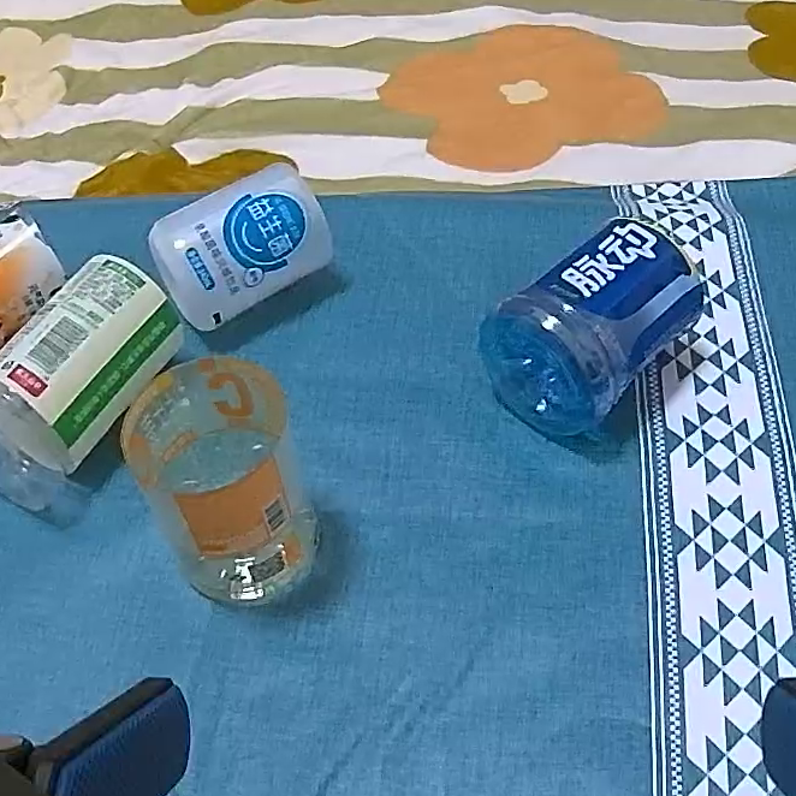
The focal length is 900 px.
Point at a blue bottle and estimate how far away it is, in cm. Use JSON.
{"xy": [564, 345], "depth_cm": 34.3}
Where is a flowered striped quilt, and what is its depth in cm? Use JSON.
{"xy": [470, 42], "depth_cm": 91.1}
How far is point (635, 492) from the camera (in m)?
0.371
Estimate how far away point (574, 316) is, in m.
0.345
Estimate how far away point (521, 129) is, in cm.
82.5
